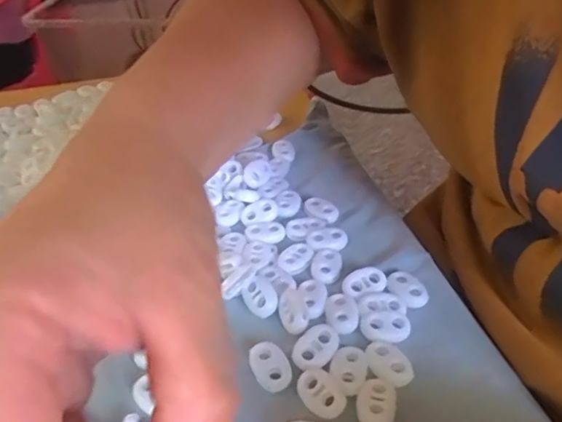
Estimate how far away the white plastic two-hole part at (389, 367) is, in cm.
21.5
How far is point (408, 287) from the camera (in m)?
0.246
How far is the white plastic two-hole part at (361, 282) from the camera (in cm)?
25.1
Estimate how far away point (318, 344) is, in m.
0.219
